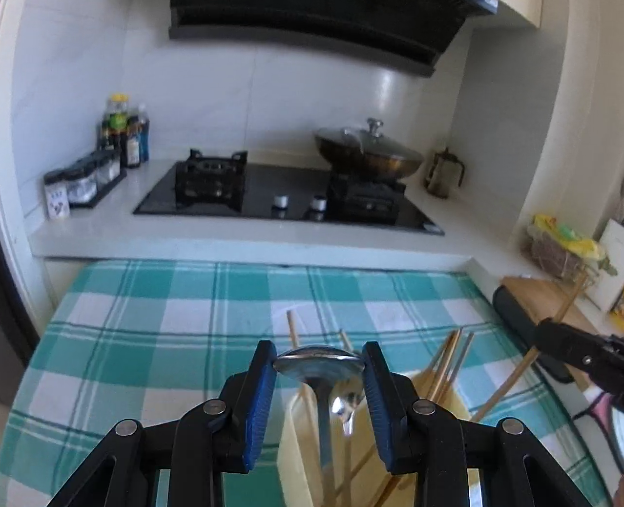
In this image, is the teal-and-white checked cloth at (148, 341) over 8 inches away from the camera? Return a boolean.
=> True
Locate a steel spoon with one point.
=> (319, 366)
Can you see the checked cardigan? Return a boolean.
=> False
Report the depth value at the spot at pixel (299, 164). Give it in inches. Roughly is fine.
=> 41 inches.
